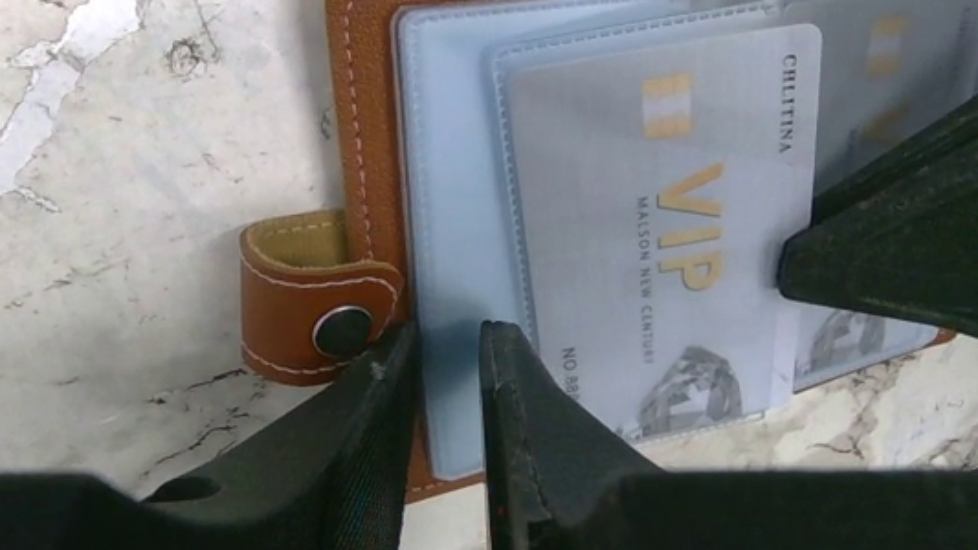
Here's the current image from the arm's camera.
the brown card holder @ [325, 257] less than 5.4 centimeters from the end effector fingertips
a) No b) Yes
b
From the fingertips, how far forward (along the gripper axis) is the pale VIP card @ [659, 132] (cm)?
2.2 centimeters
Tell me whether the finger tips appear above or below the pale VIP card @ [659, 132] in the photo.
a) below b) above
a
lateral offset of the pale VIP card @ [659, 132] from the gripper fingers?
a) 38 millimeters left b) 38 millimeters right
b
